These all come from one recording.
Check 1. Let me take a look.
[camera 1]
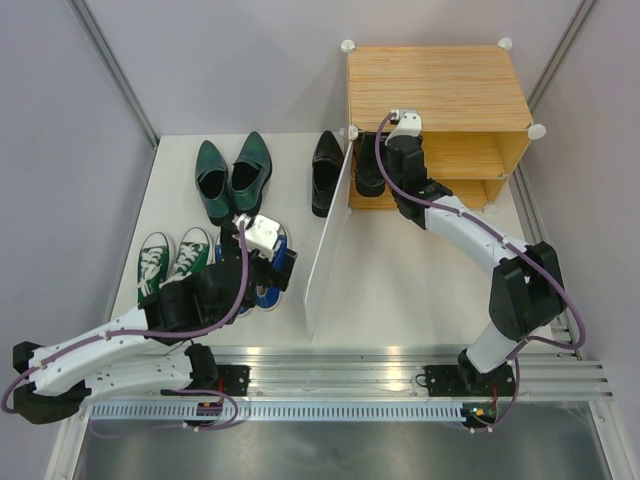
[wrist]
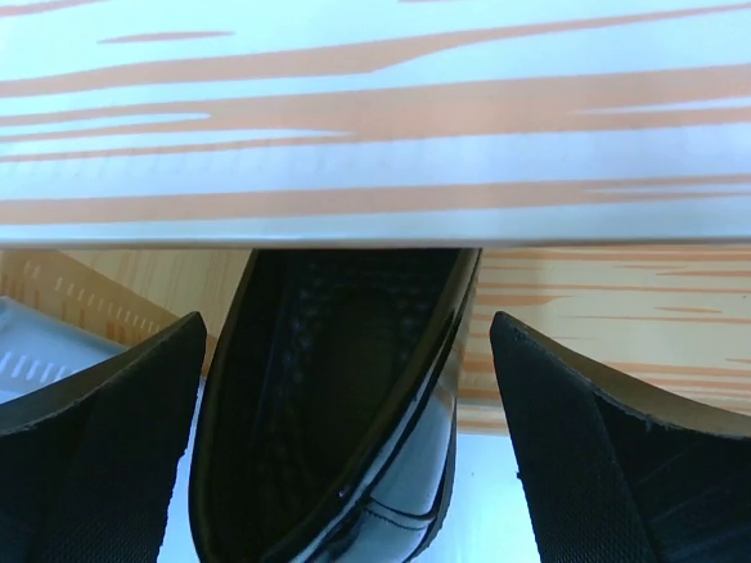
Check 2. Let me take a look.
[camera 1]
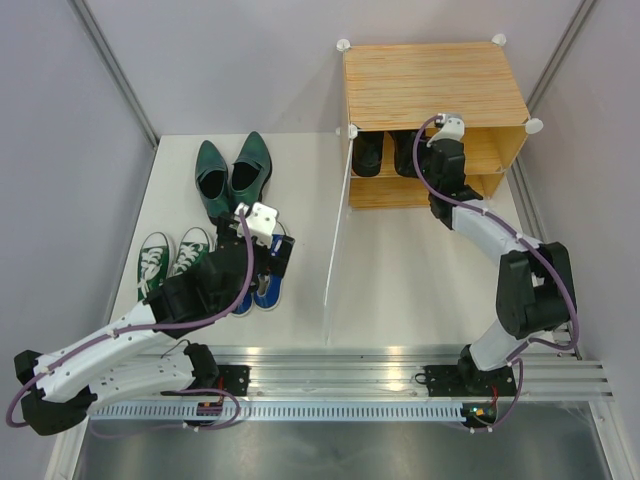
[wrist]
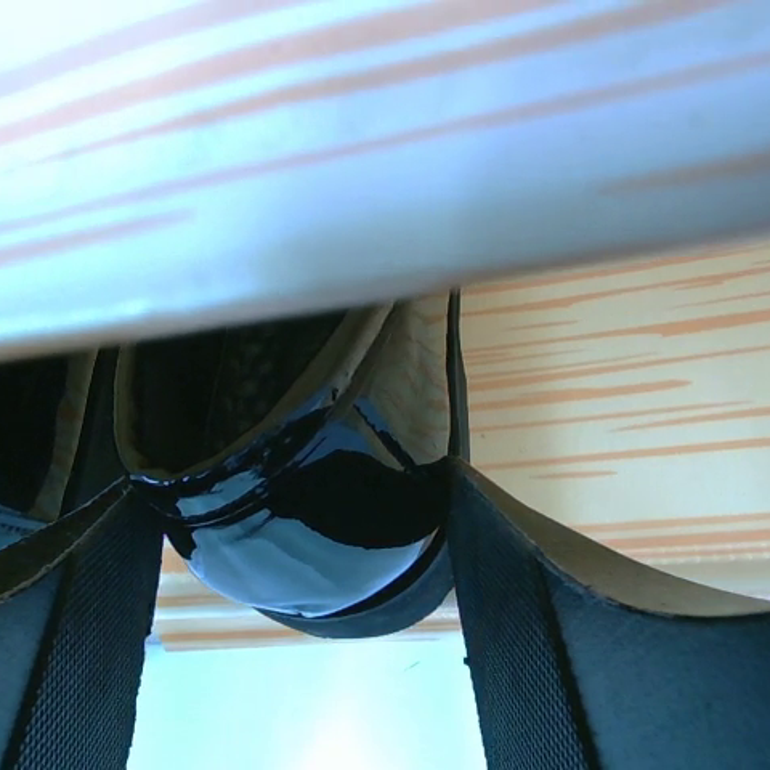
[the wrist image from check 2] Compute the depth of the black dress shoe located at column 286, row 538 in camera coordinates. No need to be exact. ~0.12 m.
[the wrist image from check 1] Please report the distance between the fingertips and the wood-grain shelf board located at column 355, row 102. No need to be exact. ~0.09 m.
